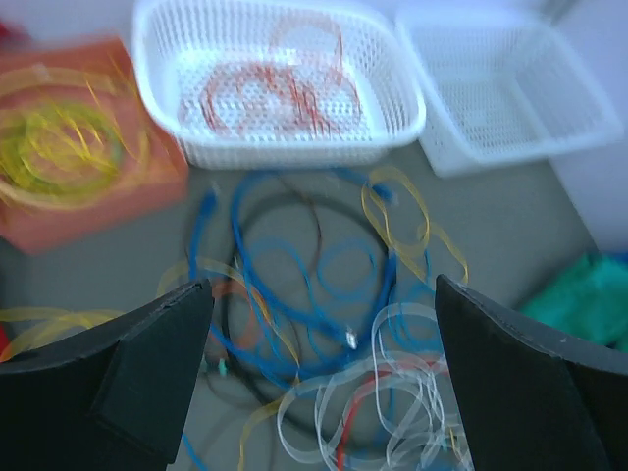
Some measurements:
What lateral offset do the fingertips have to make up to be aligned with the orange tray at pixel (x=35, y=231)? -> left by 10.6 inches
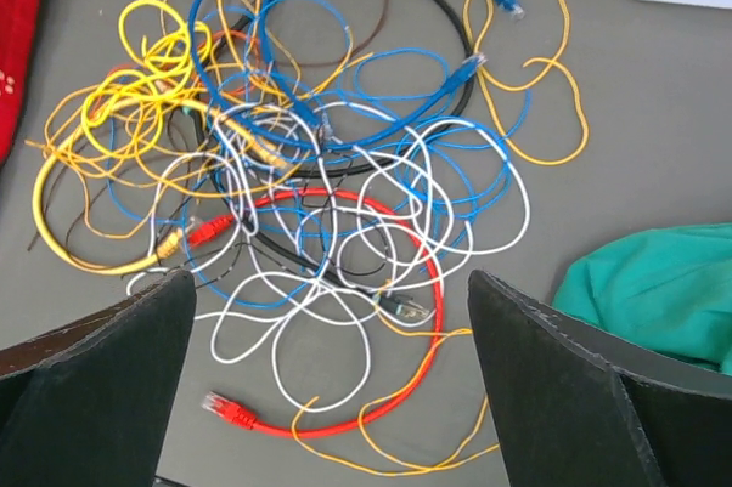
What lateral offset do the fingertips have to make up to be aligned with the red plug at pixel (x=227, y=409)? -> left by 3.2 inches
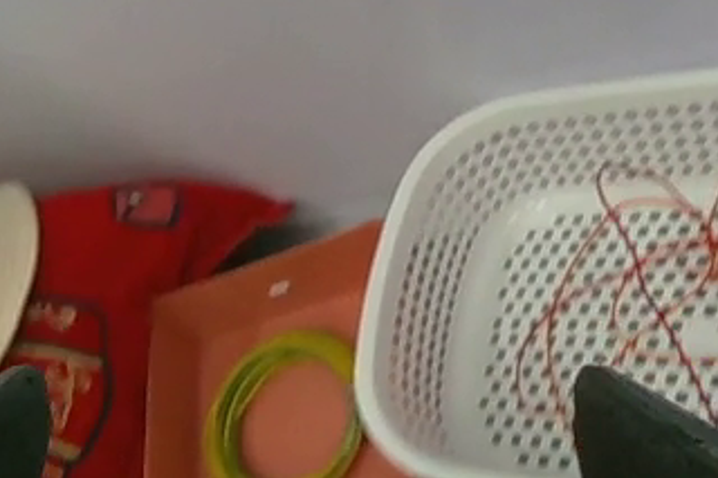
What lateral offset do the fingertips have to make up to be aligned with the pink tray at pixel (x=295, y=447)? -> left by 0.8 inches
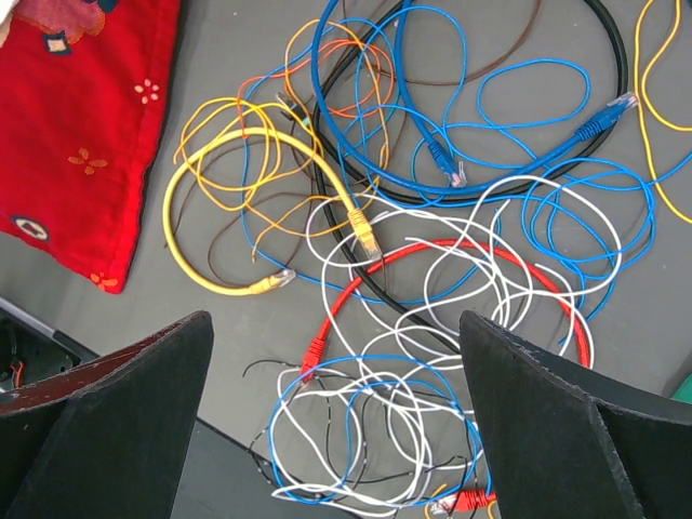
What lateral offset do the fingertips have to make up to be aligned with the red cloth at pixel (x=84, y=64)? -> left by 9.2 inches
